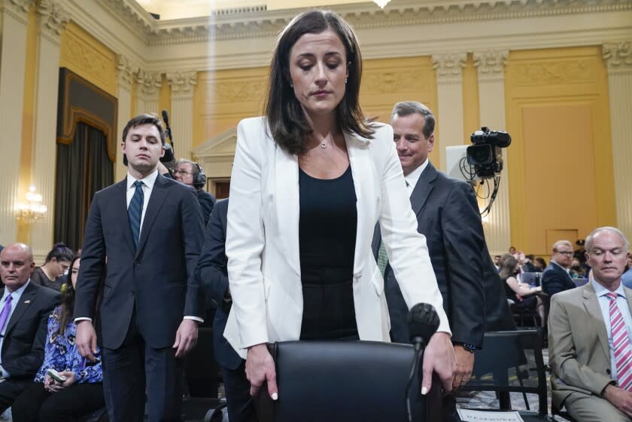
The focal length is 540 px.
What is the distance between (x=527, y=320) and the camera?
8.20 m

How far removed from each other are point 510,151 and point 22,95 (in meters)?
9.45

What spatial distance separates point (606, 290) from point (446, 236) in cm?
138

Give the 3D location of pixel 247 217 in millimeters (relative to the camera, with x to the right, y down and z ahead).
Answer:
(-150, 14, 1184)

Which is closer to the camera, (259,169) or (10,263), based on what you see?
(259,169)

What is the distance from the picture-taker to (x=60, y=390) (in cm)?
275

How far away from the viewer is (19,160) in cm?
862

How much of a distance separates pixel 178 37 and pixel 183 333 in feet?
38.8

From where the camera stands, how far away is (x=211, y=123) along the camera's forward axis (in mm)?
12648

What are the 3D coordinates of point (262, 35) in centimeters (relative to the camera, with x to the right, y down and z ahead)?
(-123, -406, 1247)

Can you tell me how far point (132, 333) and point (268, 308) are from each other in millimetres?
1168

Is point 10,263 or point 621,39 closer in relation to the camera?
point 10,263

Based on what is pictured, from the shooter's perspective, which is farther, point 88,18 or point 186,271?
point 88,18

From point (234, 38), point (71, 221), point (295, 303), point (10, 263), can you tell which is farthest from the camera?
point (234, 38)

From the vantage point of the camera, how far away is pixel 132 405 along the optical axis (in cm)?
211

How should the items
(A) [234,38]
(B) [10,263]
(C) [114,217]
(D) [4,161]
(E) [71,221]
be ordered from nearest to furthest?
(C) [114,217]
(B) [10,263]
(D) [4,161]
(E) [71,221]
(A) [234,38]

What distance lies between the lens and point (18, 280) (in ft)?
11.3

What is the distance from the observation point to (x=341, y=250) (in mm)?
1208

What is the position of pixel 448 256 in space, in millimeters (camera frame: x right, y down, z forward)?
(448, 155, 1823)

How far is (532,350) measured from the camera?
2438mm

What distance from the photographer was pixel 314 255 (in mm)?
1194

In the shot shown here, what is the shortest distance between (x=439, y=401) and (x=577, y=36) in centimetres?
1230

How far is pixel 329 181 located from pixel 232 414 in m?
1.17
